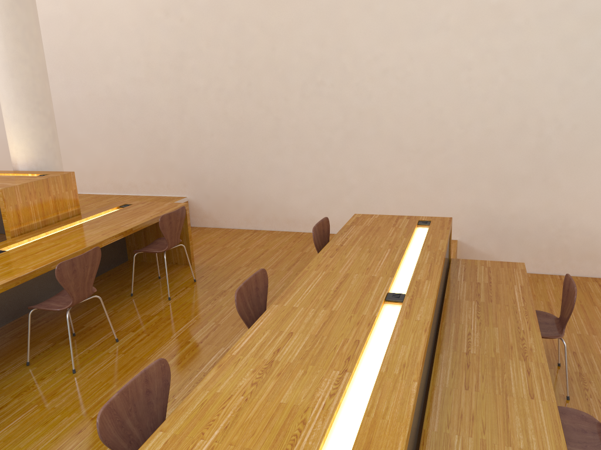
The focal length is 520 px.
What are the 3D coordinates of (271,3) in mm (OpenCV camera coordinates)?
(-300, -2290, 5380)

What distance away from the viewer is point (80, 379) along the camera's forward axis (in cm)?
309

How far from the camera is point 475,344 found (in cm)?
270

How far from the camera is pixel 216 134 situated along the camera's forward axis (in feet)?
19.6

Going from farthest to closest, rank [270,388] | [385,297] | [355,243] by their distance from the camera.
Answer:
1. [355,243]
2. [385,297]
3. [270,388]

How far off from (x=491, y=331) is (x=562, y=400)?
2.78ft

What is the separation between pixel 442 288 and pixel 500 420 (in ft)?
4.24

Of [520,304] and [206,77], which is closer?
[520,304]

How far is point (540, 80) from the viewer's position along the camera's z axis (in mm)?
4783

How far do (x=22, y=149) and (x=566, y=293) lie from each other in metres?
4.58

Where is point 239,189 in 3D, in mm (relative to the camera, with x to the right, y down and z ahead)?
(-715, -414, 6065)

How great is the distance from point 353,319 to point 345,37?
12.2 feet

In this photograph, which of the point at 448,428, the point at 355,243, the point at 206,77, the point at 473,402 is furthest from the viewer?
the point at 206,77

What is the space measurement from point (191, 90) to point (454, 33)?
289cm

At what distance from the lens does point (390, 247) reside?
332 centimetres

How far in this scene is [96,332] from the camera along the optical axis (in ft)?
12.1

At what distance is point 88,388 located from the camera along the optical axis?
9.82ft

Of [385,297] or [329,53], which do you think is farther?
[329,53]

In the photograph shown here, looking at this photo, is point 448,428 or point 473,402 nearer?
point 448,428

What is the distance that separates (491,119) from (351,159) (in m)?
1.43

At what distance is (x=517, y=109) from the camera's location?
16.1 ft

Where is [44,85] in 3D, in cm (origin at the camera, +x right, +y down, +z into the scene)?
(-232, -127, 472)

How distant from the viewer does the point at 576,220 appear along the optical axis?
16.4 ft
